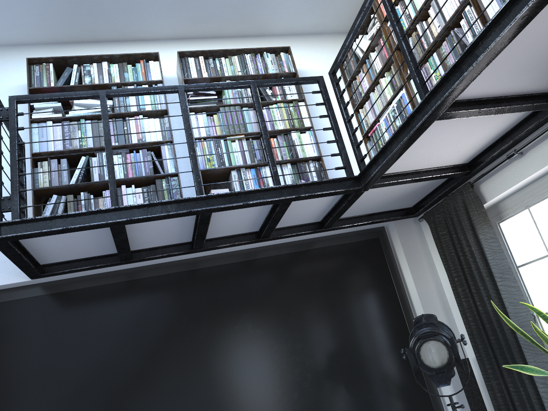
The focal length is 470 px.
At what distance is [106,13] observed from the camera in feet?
13.2

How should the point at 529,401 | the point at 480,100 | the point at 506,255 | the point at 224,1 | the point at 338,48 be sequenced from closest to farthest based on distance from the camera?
1. the point at 480,100
2. the point at 529,401
3. the point at 506,255
4. the point at 224,1
5. the point at 338,48

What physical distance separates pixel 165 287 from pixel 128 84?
5.49ft

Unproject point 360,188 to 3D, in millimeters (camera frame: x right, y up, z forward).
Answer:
(581, -14, 3170)

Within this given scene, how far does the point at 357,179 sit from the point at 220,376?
1.76m

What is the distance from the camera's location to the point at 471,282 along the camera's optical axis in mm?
3483

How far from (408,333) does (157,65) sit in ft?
10.1

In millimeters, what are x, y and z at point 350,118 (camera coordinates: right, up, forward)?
(527, 467, 3257)

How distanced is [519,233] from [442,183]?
2.19ft

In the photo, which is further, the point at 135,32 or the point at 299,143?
the point at 135,32

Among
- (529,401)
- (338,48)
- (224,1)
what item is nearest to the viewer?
(529,401)

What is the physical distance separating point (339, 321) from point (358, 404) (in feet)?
2.06

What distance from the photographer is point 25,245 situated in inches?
117

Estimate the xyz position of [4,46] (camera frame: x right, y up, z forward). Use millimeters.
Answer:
(-2331, 1213, 4102)

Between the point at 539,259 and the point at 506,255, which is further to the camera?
the point at 506,255

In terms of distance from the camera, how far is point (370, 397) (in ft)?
12.0

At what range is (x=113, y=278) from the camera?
11.9 feet

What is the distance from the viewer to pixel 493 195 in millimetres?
3333

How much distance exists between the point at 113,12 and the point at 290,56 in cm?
158

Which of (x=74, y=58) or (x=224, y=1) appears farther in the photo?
(x=224, y=1)

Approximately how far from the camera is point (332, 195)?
10.4 feet

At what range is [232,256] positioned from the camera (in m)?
3.88

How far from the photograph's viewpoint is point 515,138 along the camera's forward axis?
2.97 m
